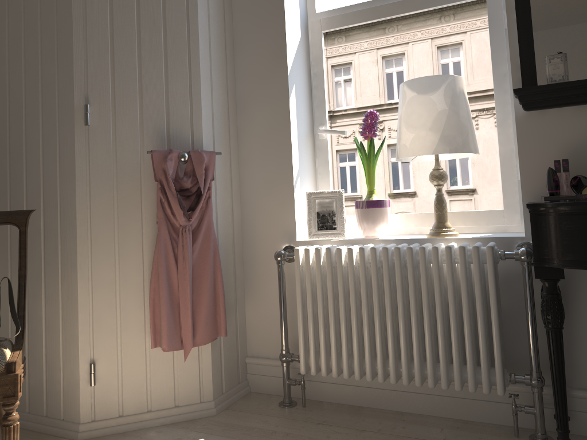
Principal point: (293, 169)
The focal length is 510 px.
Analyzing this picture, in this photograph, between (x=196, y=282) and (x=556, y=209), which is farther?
(x=196, y=282)

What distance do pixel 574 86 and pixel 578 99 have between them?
0.18 ft

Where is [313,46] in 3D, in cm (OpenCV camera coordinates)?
(10, -63, 257)

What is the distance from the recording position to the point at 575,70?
6.02 feet

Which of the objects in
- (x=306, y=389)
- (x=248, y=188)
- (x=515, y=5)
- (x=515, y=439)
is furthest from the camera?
(x=248, y=188)

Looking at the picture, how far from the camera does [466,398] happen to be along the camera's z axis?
194 cm

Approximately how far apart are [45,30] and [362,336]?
184 centimetres

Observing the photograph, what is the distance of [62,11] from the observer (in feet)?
6.91

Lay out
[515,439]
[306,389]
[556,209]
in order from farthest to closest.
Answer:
[306,389], [515,439], [556,209]

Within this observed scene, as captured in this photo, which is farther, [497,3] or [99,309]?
[497,3]

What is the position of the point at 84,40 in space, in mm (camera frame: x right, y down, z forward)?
(-864, -532, 2091)

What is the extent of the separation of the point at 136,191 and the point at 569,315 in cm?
172

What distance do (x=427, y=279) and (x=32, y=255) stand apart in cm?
161

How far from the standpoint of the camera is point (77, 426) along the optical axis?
1.96 meters

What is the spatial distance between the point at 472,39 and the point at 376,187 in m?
0.79

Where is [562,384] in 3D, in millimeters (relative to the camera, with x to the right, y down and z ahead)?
(815, 654, 1533)

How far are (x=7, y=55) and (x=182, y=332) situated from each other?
4.75ft

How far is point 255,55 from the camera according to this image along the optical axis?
244cm

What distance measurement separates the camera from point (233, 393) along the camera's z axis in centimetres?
225

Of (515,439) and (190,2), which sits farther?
(190,2)

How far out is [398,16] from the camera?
2.40 m

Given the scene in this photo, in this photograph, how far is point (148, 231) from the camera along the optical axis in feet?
6.89

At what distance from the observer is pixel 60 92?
209 cm
